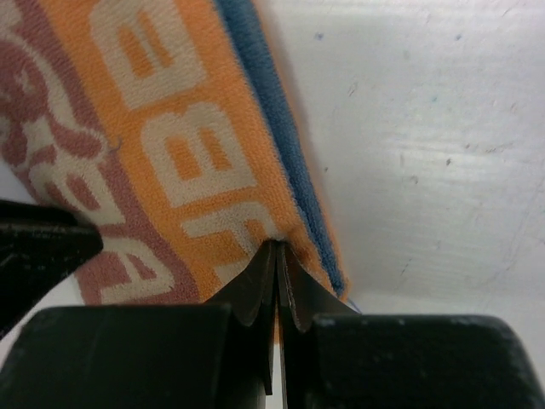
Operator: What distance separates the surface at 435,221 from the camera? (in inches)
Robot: ~5.3 inches.
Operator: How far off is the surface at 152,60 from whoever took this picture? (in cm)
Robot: ~11.5 centimeters.
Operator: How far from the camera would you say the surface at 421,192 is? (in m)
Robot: ~0.131 meters.
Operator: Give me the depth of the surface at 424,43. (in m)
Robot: ~0.109 meters.
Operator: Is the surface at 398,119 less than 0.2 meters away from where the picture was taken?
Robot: Yes.
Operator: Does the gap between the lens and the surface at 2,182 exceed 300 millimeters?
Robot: No.
